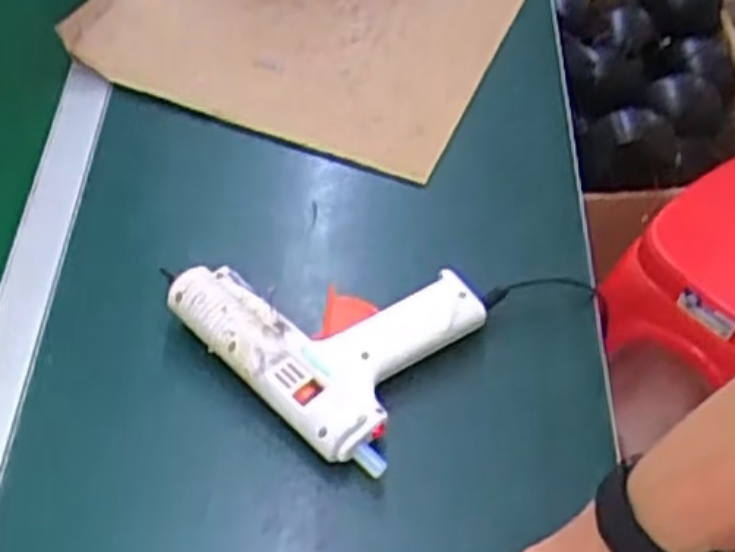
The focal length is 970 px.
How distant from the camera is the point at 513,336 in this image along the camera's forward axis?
68.2cm

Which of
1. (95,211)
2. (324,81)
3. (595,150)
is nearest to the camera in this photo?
(95,211)

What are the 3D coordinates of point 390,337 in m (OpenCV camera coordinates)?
(0.014, 0.041, 0.640)

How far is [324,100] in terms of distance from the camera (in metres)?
0.81

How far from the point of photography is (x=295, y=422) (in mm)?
619

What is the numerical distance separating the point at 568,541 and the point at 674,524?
0.08 meters

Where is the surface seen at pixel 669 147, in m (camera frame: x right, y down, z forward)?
(0.405, -0.173, 1.360)

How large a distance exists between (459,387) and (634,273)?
0.54m

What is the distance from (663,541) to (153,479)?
0.31m

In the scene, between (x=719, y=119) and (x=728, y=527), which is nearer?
(x=728, y=527)

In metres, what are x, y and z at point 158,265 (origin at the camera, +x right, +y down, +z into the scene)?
(-0.149, -0.007, 0.680)

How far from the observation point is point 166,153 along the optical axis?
2.490 ft

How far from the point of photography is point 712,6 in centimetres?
162.1

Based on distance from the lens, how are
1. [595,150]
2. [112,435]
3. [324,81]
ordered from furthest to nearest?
[595,150]
[324,81]
[112,435]

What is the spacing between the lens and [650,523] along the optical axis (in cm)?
45.7

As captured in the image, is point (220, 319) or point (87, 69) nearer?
point (220, 319)

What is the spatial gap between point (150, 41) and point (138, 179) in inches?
7.02

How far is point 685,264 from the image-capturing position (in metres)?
1.13

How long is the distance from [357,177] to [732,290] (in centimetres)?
56.1

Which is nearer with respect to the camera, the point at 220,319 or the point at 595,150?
the point at 220,319

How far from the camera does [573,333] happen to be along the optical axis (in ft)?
2.29

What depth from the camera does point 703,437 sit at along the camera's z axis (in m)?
0.43

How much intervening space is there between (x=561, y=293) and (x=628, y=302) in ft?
1.50
